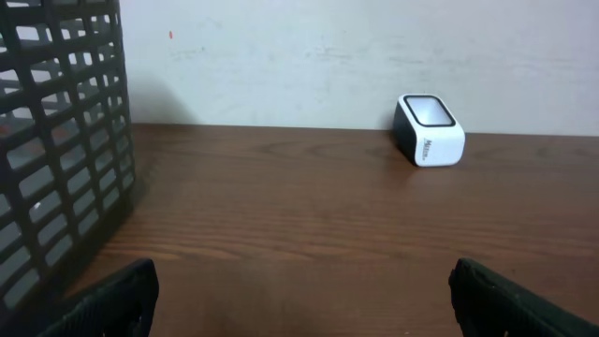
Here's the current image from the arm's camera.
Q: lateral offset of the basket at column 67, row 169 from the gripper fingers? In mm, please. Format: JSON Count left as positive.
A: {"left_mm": 189}
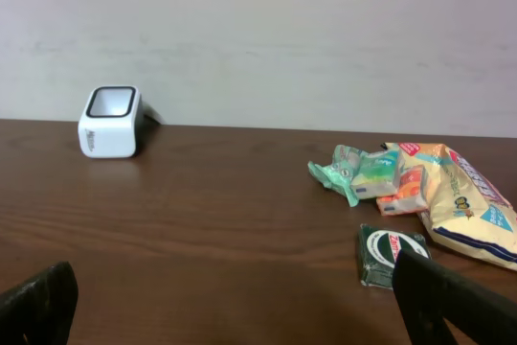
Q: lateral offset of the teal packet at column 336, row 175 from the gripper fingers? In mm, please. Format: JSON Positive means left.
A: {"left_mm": -144}
